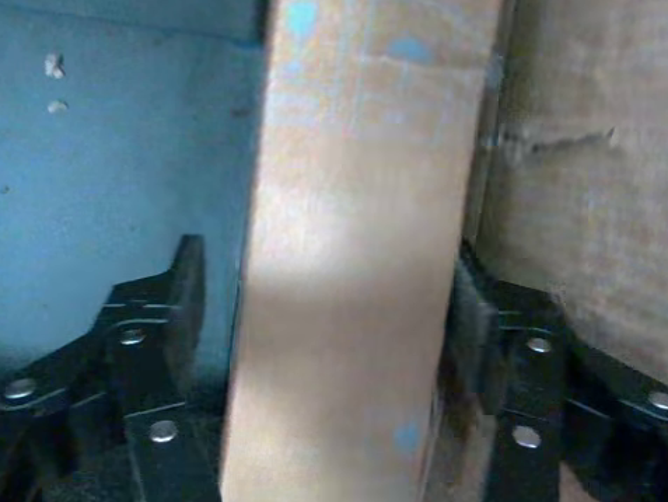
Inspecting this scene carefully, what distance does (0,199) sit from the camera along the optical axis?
28.9 cm

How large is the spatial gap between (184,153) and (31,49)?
85 millimetres

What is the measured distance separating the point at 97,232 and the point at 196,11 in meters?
0.12

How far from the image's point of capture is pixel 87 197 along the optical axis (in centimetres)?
29.4

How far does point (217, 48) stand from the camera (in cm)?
28.5

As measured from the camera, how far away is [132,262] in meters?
0.30

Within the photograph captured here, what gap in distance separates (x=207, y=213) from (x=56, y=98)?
0.296 ft

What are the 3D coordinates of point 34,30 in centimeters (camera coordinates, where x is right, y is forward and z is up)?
(-13.9, 27.2, 10.3)

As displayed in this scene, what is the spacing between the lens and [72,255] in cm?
30.0

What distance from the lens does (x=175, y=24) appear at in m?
0.27

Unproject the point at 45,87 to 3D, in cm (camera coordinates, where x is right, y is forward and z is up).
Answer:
(-13.7, 27.9, 7.7)

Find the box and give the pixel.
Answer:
(366, 251)

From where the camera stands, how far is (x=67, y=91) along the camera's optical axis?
0.28m

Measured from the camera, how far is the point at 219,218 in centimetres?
30.4

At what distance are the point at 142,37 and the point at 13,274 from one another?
135mm
